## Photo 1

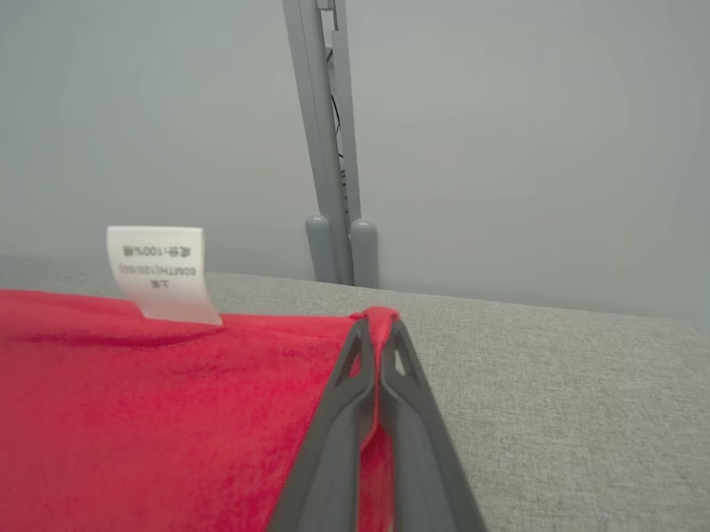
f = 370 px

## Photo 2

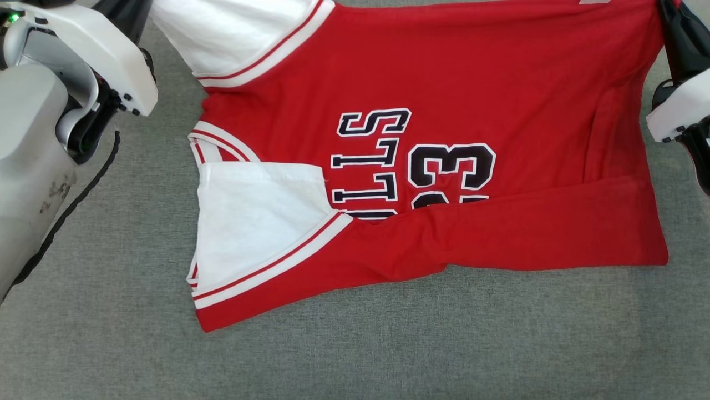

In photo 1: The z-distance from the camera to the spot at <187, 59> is 18.4 inches.
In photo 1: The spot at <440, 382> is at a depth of 7.0 inches.
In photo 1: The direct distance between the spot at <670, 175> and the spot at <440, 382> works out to 16.5 inches.
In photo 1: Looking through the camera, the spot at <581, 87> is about 14.8 inches away.
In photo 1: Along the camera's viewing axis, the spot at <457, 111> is 16.7 inches out.
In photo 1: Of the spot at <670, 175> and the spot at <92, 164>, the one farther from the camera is the spot at <92, 164>.
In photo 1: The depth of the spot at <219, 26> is 17.1 inches.
